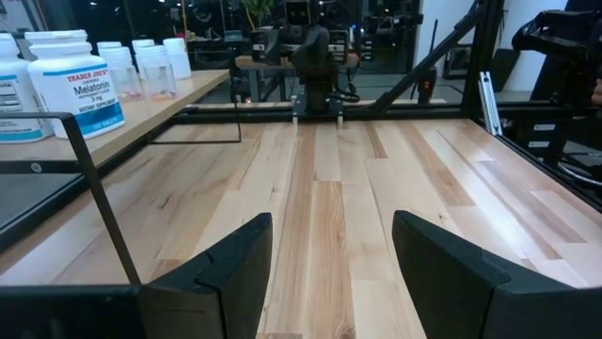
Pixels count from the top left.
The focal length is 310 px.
Operator: Which side of the fingers is the bottle located at 70,75 on, and how far over in m? Positive means left.
Robot: 0.197
Operator: How far does the TCP still need to travel forward to reach the level of the bottle located at 70,75 in m?
Robot: 0.155
